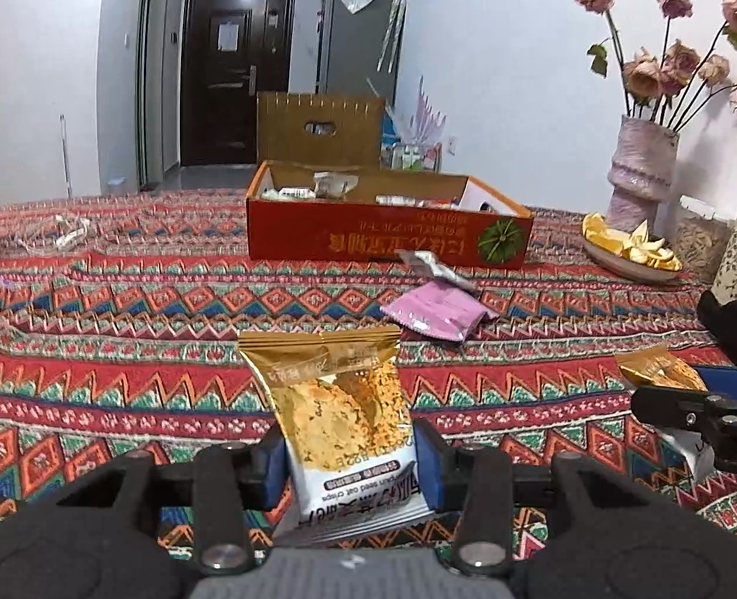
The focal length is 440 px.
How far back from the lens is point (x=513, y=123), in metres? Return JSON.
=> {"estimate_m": 1.421}
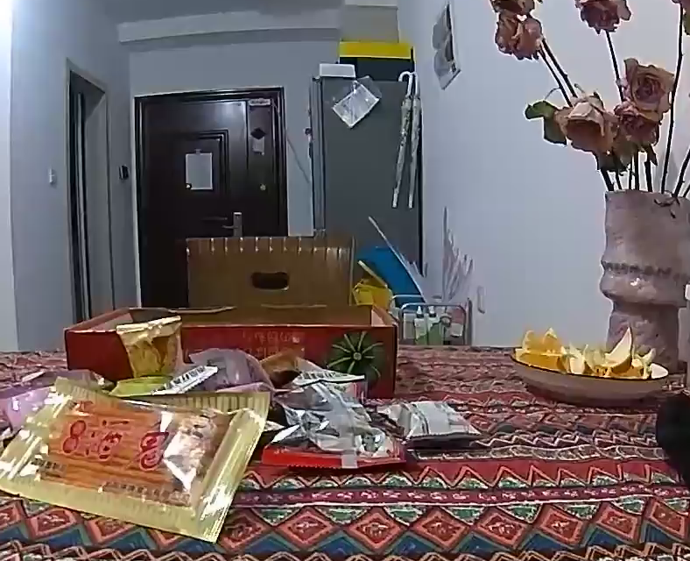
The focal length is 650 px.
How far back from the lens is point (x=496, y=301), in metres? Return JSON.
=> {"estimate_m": 1.995}
